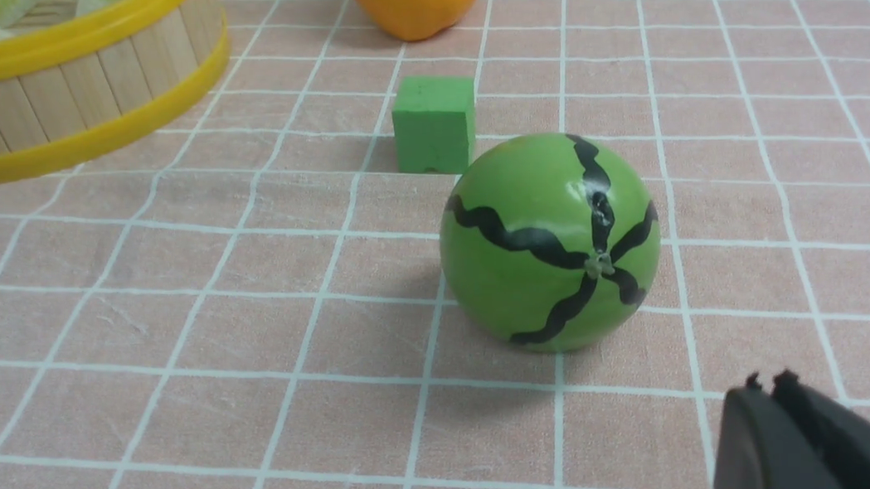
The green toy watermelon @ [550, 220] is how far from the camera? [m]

0.228 m

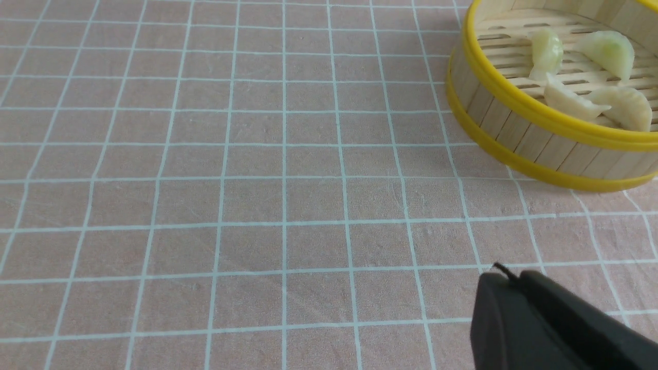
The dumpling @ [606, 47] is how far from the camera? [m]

0.426 m

